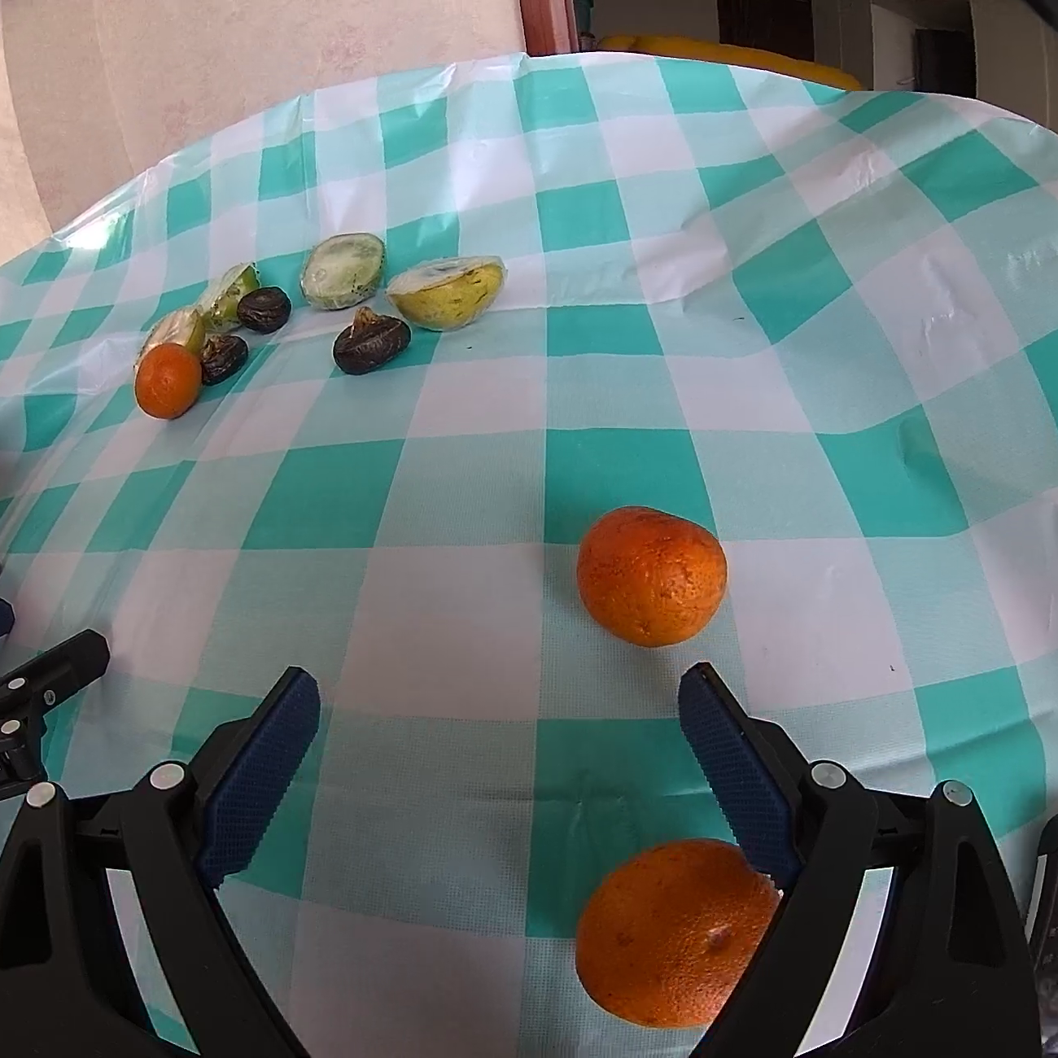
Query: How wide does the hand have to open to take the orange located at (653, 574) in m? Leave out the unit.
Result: 0.037
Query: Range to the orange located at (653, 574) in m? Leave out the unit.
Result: 0.111
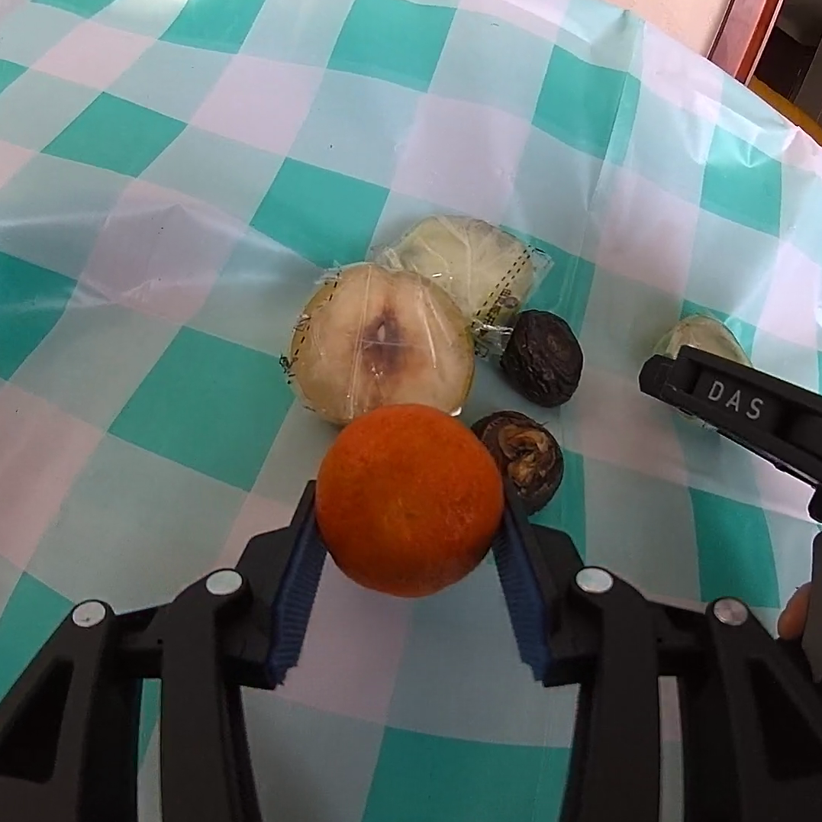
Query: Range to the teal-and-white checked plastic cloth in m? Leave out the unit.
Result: 0.152
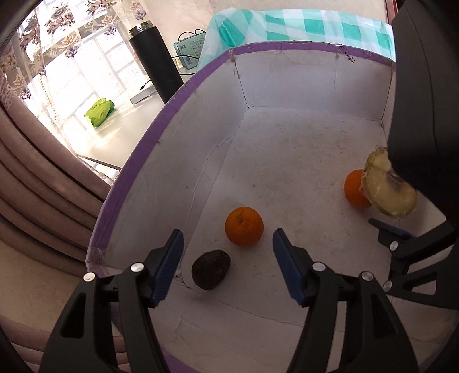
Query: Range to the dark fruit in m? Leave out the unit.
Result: 0.148
